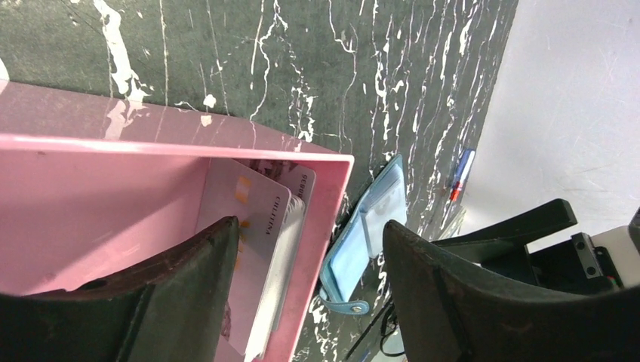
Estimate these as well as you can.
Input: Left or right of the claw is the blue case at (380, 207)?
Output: right
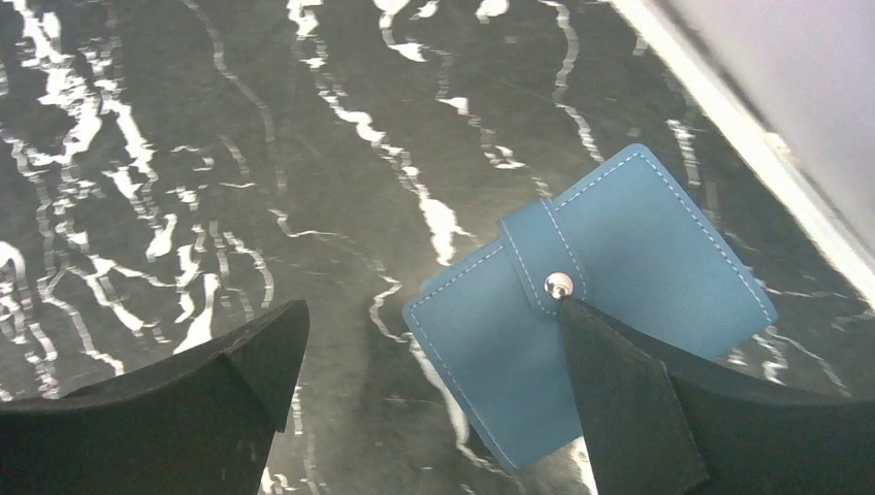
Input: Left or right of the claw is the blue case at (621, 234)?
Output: right
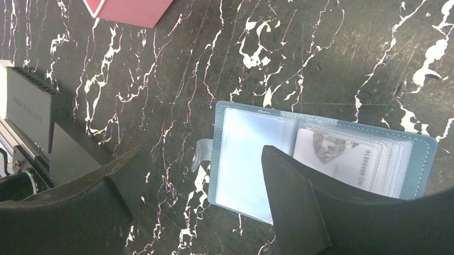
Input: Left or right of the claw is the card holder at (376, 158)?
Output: right
